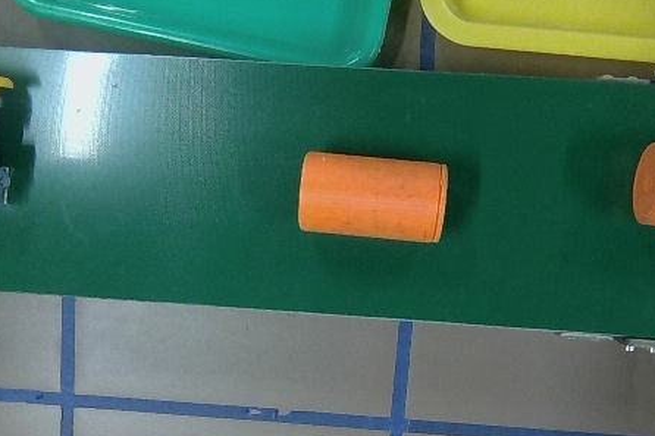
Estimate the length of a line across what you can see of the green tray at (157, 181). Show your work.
True size ≈ 14.6 cm
Opposite edges: (311, 312), (328, 68)
Size in the image = √((328 − 311)² + (312 − 68)²) = 245 px
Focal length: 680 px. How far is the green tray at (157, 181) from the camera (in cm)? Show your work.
Depth = focal length × true size / size in the image = 680 × 14.6 / 245 = 40.5 cm
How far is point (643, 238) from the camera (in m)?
0.407
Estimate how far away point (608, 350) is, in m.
0.487
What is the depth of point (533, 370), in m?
0.491
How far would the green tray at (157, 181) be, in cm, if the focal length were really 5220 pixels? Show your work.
Depth = focal length × true size / size in the image = 5220 × 14.6 / 245 = 311.1 cm
